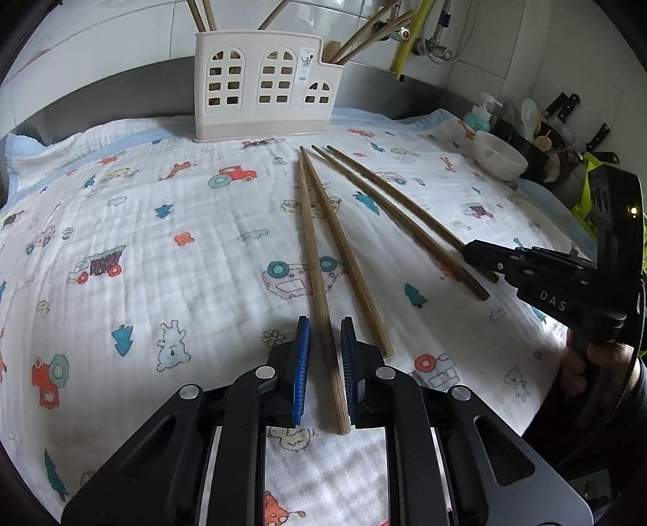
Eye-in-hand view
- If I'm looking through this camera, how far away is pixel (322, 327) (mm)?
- Approximately 129 mm.
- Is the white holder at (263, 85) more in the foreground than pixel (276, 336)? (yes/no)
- No.
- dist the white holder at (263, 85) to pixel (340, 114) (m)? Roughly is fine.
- About 0.22 m apart.
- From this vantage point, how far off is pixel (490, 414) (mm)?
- Depth: 52 mm.
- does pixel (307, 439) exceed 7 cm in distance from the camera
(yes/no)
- Yes.
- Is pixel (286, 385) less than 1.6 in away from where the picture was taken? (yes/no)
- No.
